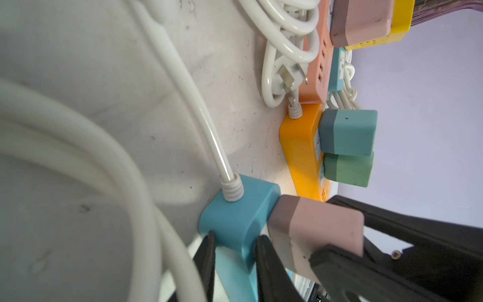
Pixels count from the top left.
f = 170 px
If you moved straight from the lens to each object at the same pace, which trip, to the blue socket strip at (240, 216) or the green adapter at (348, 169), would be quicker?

The blue socket strip

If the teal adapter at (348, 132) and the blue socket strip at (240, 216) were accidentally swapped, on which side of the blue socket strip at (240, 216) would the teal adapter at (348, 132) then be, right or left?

Left

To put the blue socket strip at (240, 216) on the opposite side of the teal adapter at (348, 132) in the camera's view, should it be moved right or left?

Right

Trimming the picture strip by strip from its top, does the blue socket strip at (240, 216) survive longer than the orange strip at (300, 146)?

Yes

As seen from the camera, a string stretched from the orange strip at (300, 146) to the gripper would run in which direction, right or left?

Left

